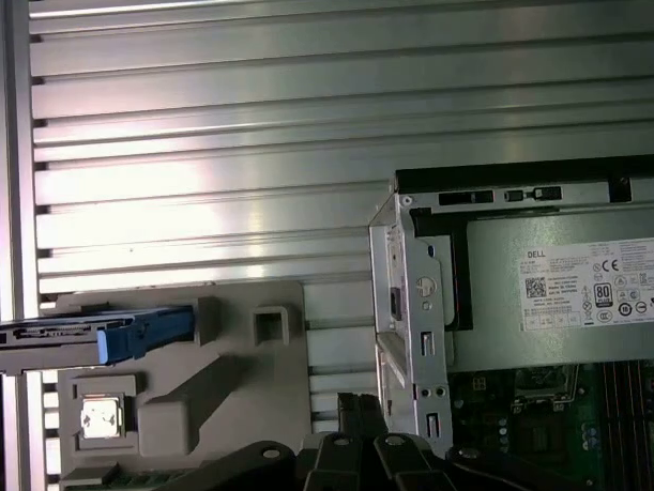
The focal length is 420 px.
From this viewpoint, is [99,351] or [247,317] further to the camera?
[247,317]

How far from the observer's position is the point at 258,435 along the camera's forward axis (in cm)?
36.2

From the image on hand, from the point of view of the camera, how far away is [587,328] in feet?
0.691

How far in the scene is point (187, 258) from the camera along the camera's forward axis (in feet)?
1.241

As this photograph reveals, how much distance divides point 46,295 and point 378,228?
12.00 inches

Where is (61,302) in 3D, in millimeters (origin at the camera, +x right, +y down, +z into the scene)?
(-235, 50, 373)

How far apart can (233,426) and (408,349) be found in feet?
0.743

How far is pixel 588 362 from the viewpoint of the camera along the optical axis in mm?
210

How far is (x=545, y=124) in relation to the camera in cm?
37.9

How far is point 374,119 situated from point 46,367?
1.005 feet

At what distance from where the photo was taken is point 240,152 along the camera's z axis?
1.257ft

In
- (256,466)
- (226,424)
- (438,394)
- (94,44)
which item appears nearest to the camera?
(256,466)

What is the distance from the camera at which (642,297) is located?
21.1 cm

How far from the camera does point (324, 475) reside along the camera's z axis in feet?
0.291

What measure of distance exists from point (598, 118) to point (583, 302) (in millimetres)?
250

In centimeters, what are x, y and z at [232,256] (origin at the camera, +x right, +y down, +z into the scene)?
(-8.4, 1.0, 37.8)

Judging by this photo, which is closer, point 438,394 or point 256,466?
point 256,466

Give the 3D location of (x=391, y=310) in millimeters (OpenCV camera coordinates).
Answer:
(54, 55, 354)

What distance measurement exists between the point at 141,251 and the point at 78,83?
0.547 ft

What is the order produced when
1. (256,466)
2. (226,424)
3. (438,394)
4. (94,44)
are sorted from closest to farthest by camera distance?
(256,466), (438,394), (226,424), (94,44)

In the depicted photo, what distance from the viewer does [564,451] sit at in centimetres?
34.2

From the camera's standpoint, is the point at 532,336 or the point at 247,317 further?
the point at 247,317
